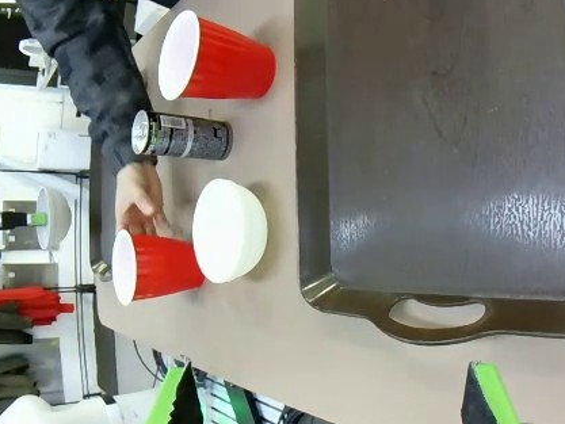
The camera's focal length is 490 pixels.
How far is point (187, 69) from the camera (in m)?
0.505
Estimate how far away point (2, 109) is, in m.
3.456
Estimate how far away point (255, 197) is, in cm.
51.8
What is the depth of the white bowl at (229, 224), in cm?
50.9
